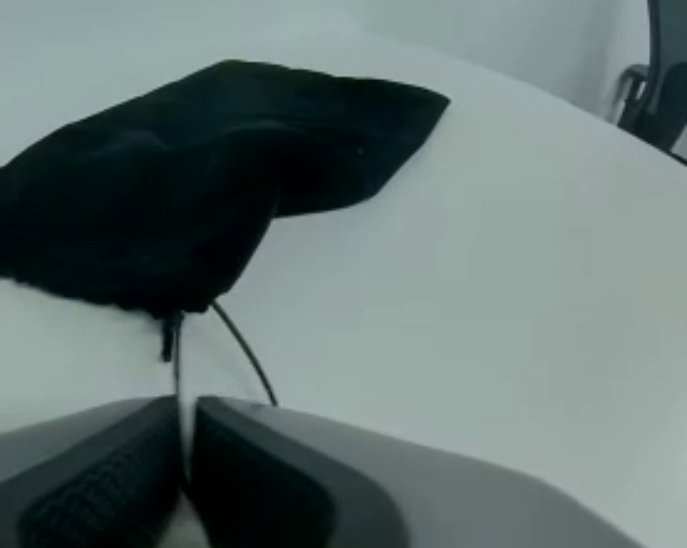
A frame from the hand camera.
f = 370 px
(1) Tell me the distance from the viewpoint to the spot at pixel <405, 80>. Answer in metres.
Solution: 0.377
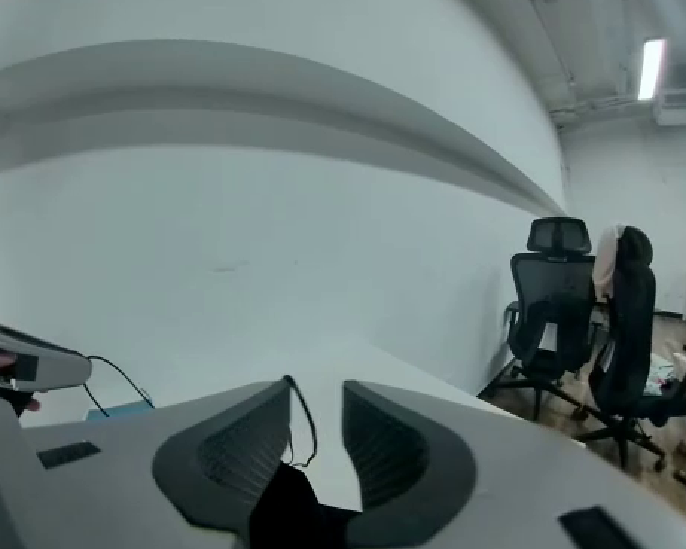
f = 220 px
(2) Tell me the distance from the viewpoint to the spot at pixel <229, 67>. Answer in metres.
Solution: 0.318
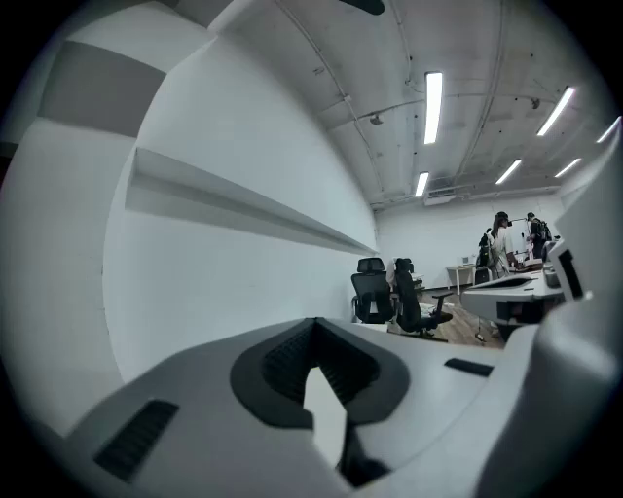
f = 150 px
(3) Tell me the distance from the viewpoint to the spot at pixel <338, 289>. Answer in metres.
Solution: 1.664
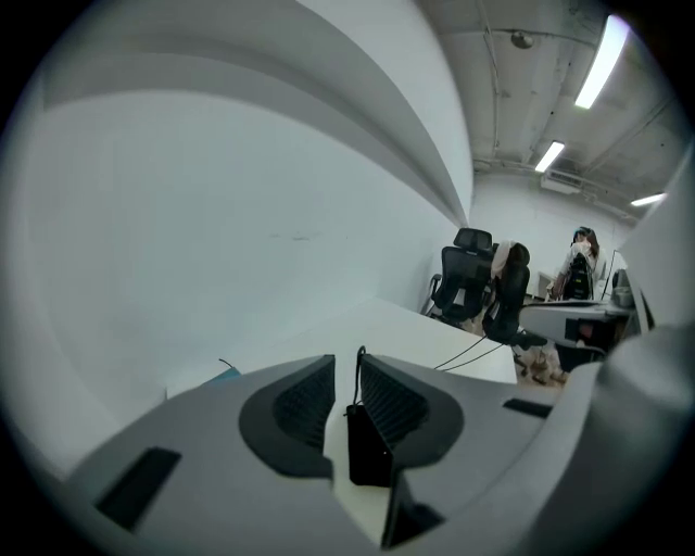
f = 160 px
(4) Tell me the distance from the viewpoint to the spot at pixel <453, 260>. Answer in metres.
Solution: 1.329
